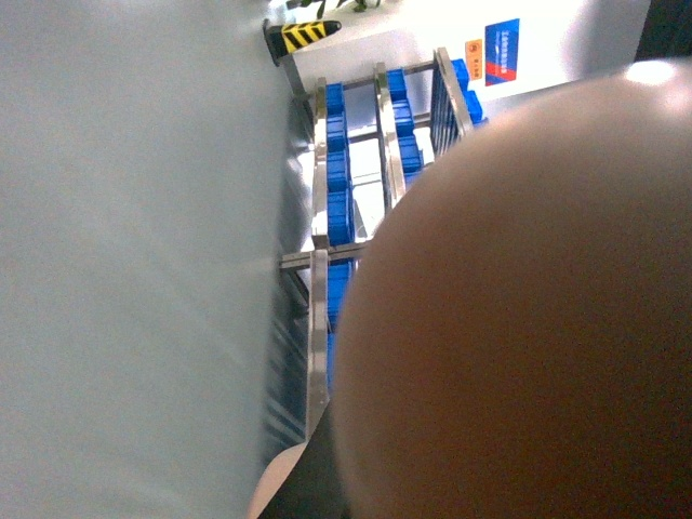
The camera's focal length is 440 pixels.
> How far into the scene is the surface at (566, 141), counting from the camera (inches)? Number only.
2.4
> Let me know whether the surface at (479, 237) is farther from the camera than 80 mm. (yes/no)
No.
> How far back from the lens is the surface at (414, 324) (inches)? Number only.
2.5
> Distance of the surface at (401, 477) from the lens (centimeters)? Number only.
6.3
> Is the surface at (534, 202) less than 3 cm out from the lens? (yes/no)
No.
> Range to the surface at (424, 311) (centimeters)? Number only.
6.3
